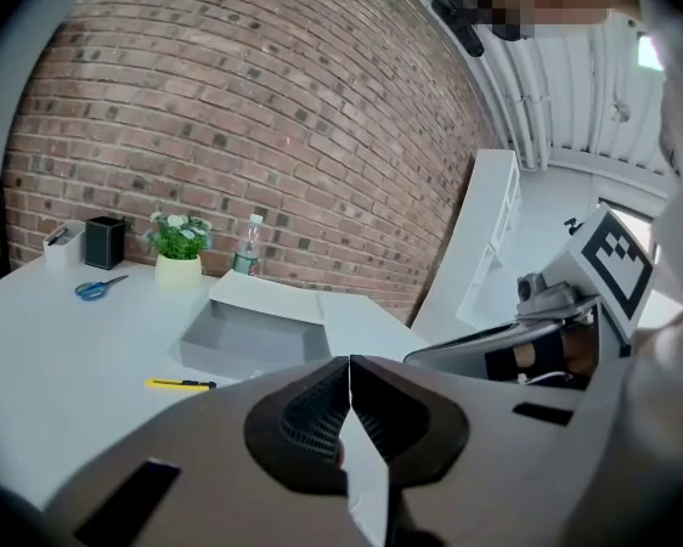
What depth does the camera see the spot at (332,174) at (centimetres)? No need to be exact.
61 cm.

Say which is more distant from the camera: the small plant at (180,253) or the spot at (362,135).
The spot at (362,135).

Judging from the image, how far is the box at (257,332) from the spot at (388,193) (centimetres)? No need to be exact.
75 cm.

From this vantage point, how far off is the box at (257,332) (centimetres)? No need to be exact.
36 cm.

